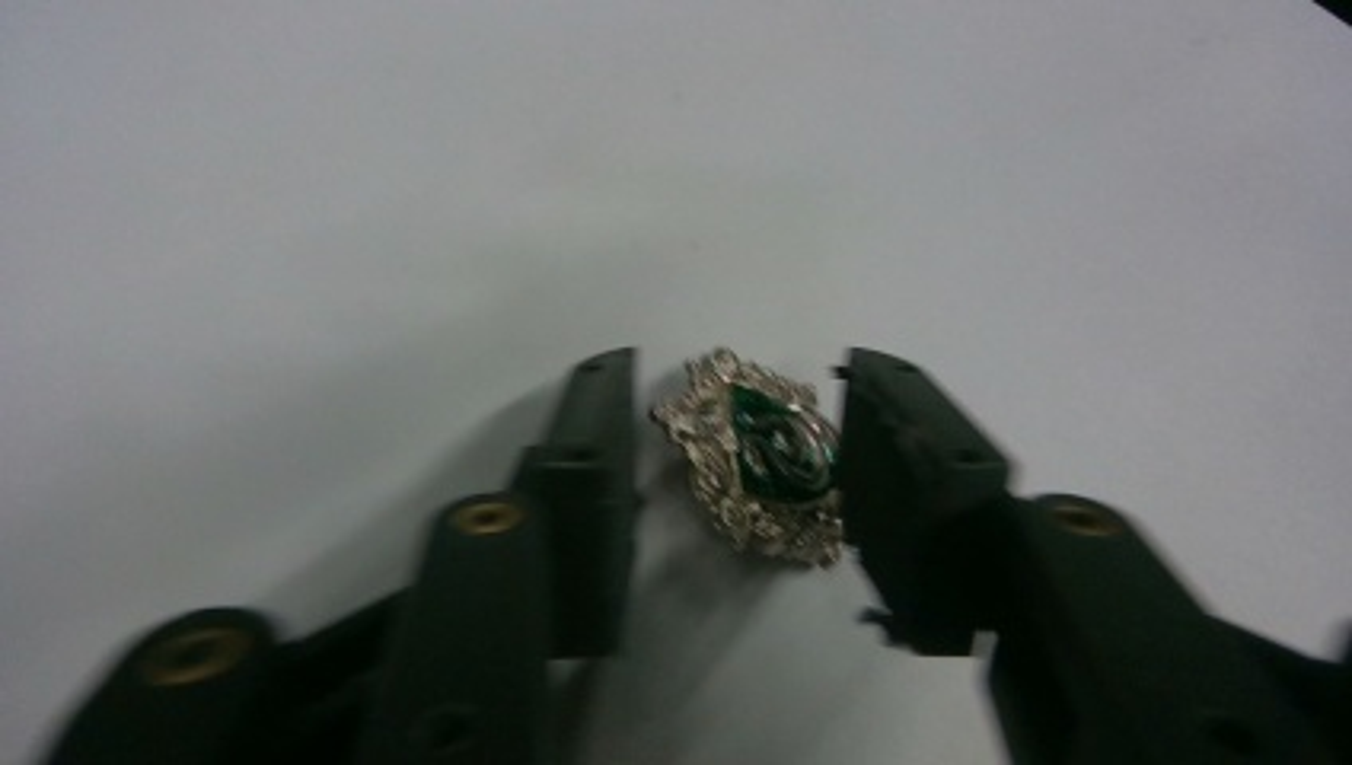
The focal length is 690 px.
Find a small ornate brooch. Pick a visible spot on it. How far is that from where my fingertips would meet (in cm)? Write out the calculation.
Where the fingertips would meet: pixel (735, 429), depth ≈ 11.4 cm
Small ornate brooch: pixel (763, 457), depth ≈ 10.8 cm
Forward = object depth - fingertip depth = 10.8 - 11.4 = -0.6 cm
Right of the fingertips ≈ 0.4 cm
Down from the fingertips ≈ 0.4 cm
Straight-line distance = √(forward² + right² + down²) = √((-0.6)² + 0.4² + 0.4²) = 0.8 cm
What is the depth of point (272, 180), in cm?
12.4
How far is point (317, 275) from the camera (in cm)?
11.7
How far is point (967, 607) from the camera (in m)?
0.07
